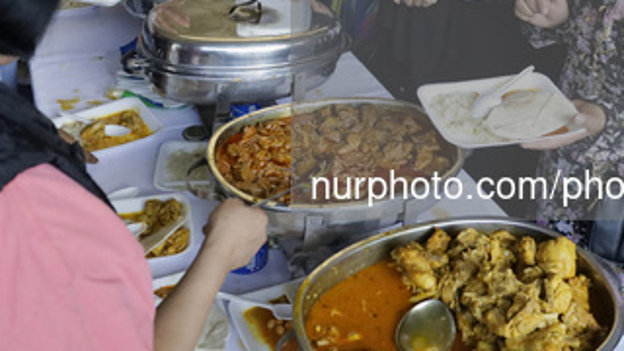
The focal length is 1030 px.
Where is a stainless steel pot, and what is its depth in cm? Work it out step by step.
Location: (322, 215)
Opposite edges: (215, 178), (453, 176)
Size in pixels = √((453 - 215)² + (178 - 176)²) = 238 px
Physical size ≈ 33.8 cm
Distance from the camera = focal length × physical size / size in pixels = 1030 × 33.8 / 238 = 146.3 cm
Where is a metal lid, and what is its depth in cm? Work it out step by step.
Location: (240, 32)
Opposite edges: (143, 36), (340, 30)
Size in pixels = √((340 - 143)² + (36 - 30)²) = 197 px
Physical size ≈ 34.4 cm
Distance from the camera = focal length × physical size / size in pixels = 1030 × 34.4 / 197 = 179.9 cm
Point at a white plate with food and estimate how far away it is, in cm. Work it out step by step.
Location: (504, 117)
Opposite edges: (424, 108), (576, 112)
Size in pixels = √((576 - 424)² + (112 - 108)²) = 152 px
Physical size ≈ 24.0 cm
Distance from the camera = focal length × physical size / size in pixels = 1030 × 24.0 / 152 = 162.6 cm
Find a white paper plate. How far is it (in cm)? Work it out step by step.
Location: (468, 100)
Opposite edges: (424, 110), (570, 102)
Size in pixels = √((570 - 424)² + (110 - 102)²) = 146 px
Physical size ≈ 23.8 cm
Distance from the camera = focal length × physical size / size in pixels = 1030 × 23.8 / 146 = 167.9 cm
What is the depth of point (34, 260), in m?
1.002
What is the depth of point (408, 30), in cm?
244.5
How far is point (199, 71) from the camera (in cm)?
174.2
